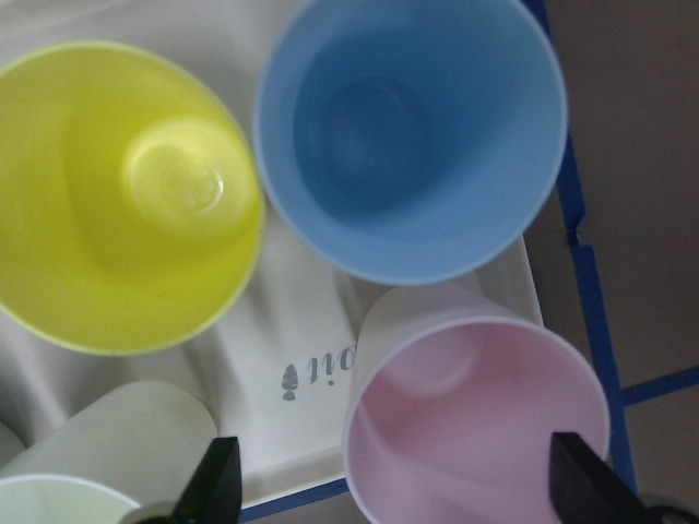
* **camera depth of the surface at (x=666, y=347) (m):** 0.235
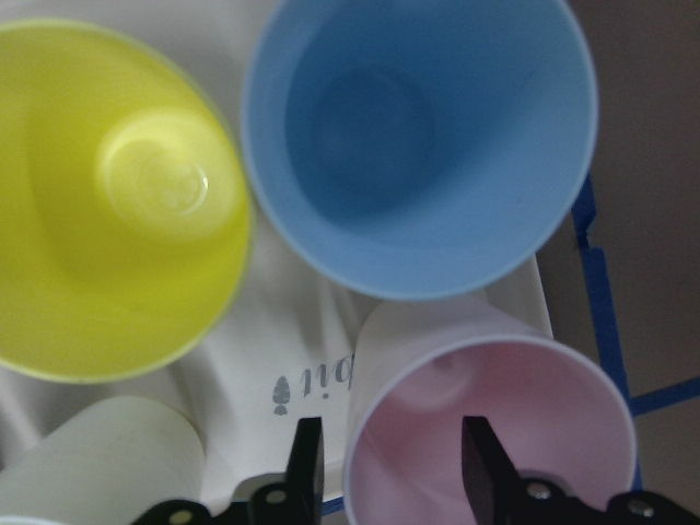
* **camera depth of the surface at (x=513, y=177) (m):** 0.134
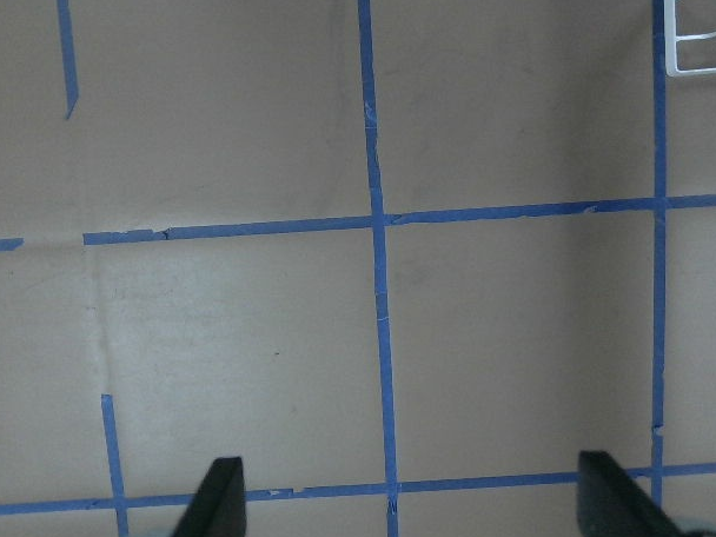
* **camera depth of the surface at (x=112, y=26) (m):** 0.445
